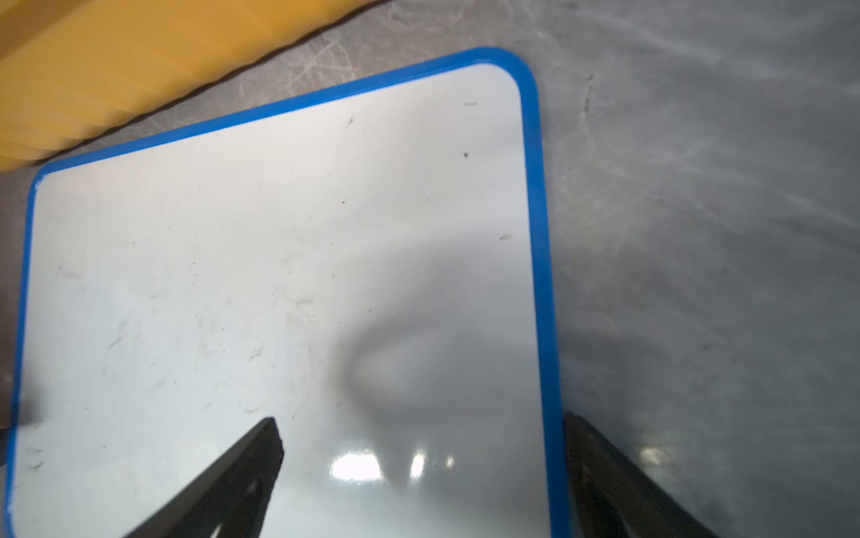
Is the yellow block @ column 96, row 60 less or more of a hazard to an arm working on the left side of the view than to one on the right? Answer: more
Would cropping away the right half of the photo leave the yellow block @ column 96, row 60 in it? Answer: yes
